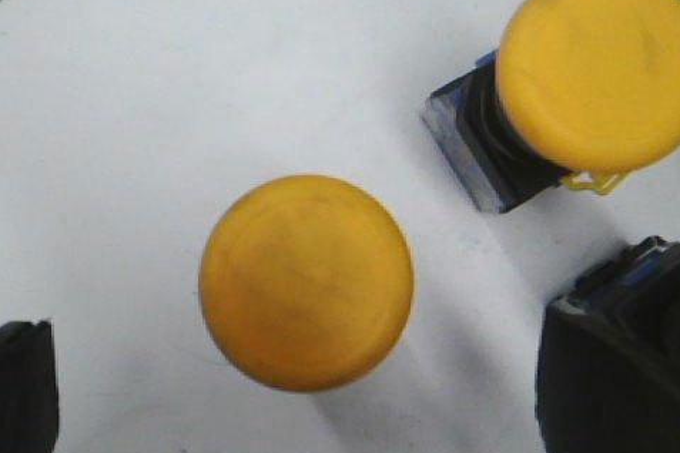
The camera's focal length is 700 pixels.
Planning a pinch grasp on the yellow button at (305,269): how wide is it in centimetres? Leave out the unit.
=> 3.7
